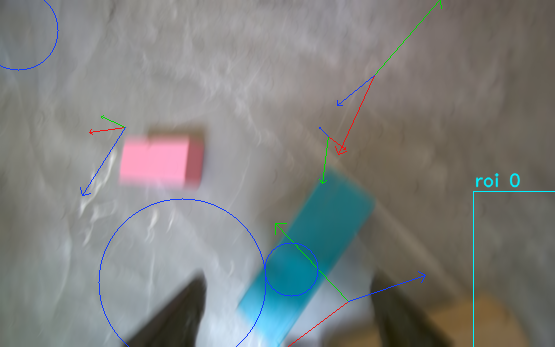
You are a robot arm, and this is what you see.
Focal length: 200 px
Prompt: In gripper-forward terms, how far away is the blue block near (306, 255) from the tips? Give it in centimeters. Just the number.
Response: 1.0

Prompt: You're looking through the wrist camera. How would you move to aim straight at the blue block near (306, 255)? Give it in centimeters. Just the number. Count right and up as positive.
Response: 1.1, 0.9

